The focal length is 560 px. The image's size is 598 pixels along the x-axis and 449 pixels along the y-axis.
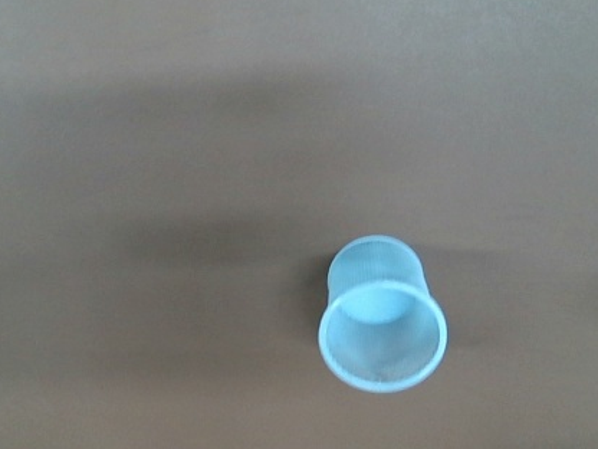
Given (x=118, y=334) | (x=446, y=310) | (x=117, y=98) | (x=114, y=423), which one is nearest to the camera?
(x=117, y=98)

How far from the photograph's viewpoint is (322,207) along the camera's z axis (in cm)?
47.2

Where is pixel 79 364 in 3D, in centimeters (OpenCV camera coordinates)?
(-22.2, 14.2, 54.1)

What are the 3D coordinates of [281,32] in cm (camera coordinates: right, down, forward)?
(-1.4, -14.5, 43.3)

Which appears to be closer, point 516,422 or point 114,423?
point 516,422

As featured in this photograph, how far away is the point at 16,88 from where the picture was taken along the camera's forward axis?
462mm

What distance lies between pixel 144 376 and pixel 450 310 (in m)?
0.301

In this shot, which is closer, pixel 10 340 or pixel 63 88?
pixel 63 88

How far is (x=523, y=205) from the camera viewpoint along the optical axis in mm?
457

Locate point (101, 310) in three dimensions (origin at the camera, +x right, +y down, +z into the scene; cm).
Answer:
(-19.0, 8.2, 51.9)

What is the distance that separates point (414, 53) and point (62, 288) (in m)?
0.374

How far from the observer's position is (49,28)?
44.6 cm

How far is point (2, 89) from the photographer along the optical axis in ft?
1.521

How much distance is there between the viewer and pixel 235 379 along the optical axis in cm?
53.1

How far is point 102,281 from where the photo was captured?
510 millimetres

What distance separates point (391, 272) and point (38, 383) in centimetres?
39.1

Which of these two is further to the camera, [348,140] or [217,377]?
[217,377]

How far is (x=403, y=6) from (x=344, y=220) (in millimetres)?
168

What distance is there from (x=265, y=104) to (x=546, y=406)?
37.2 cm

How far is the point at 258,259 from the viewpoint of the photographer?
1.609 feet

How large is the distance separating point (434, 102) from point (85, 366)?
40.9 cm

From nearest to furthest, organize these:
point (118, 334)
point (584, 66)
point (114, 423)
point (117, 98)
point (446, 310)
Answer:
point (584, 66), point (117, 98), point (446, 310), point (118, 334), point (114, 423)

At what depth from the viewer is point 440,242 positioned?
47.2 centimetres
